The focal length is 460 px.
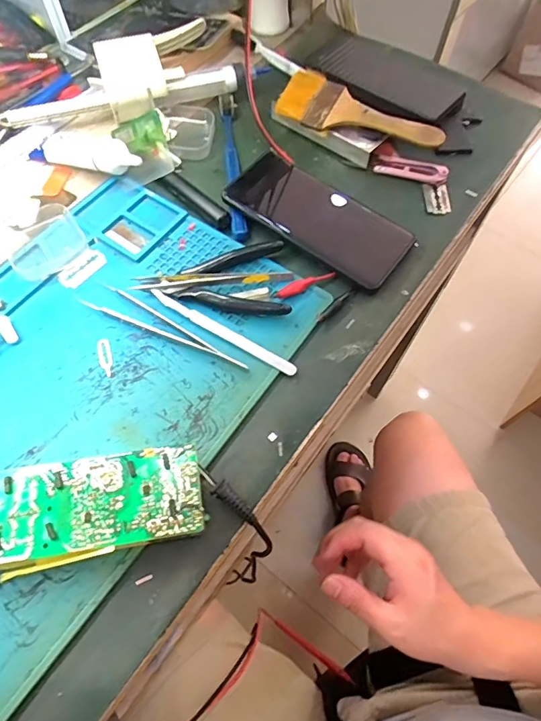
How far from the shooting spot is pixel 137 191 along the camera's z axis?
0.431 metres

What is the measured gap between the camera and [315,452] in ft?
1.583

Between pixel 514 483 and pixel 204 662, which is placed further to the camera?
pixel 514 483

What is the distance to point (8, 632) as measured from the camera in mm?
270

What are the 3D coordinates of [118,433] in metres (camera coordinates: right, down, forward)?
(-0.109, 0.052, 0.328)

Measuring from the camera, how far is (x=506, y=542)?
1.720ft

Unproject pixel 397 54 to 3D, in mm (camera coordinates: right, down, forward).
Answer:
(147, -354, 529)

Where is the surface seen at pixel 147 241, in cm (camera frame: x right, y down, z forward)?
(-10.9, -10.6, 40.6)

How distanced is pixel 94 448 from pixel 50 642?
116mm

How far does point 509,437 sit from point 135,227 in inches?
39.20

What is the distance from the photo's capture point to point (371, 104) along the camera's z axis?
455 mm

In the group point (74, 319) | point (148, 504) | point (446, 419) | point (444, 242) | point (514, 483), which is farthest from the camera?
point (446, 419)

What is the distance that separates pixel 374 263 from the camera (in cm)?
38.9

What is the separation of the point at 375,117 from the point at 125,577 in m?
0.447

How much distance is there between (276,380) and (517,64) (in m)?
2.103

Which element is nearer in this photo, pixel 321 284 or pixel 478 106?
pixel 321 284

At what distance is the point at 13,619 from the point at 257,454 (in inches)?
6.92

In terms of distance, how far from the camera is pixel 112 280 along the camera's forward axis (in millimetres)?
384

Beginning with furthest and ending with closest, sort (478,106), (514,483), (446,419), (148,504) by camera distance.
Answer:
(446,419)
(514,483)
(478,106)
(148,504)

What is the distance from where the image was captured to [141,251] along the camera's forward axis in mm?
401

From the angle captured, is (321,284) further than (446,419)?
No

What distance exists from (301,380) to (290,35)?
448mm

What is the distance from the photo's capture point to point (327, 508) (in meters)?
1.036
